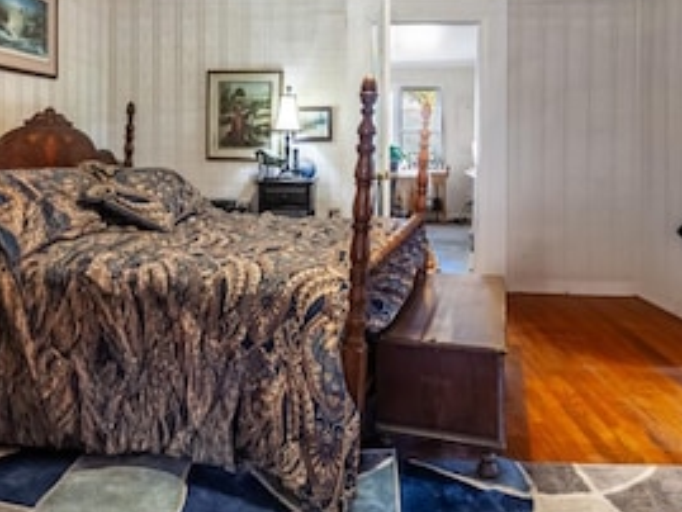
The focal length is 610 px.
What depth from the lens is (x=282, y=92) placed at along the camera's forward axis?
14.7ft

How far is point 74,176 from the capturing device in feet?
9.75

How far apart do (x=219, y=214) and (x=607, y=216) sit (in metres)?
2.98

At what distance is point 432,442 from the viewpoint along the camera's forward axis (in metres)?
2.33

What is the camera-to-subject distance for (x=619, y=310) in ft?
14.5

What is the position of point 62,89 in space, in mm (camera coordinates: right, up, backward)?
(-1882, 1139, -3859)

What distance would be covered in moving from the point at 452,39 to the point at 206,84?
3.91 m

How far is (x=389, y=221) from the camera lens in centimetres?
327

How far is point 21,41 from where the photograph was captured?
10.9 ft

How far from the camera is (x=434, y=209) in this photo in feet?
29.1

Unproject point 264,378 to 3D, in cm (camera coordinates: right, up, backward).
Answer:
(-26, -38, -213)

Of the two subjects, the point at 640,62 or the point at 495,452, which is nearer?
the point at 495,452

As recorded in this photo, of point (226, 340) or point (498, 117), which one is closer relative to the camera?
point (226, 340)

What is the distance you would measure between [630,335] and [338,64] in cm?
267

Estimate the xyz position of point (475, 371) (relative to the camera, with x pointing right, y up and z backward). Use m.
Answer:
(0.46, -0.37, -2.25)

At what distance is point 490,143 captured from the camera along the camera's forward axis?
4.59 metres

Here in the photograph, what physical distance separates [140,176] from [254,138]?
4.77 feet

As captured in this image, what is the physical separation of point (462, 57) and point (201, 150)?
4.96m

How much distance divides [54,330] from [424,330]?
53.5 inches

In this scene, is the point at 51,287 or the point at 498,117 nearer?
the point at 51,287

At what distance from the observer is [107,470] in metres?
2.29
